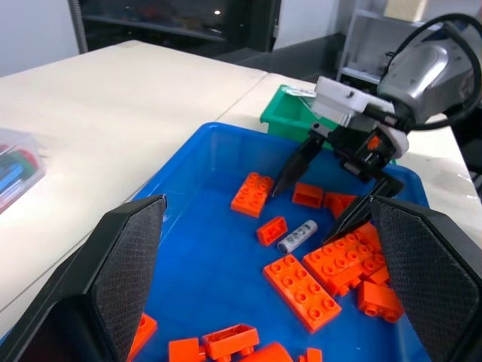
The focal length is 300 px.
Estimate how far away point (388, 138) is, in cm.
25.0
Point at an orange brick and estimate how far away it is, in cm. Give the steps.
Pixel: (315, 308)
Edge pixels: (278, 261), (326, 322)
Size in pixels = sqrt((326 - 278)^2 + (322 - 261)^2) = 78 px
Physical size: about 6.0 cm
Distance from the camera = focal length * physical size / size in pixels = 300 * 6.0 / 78 = 23.1 cm
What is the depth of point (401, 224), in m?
0.08
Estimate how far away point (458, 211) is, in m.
0.37
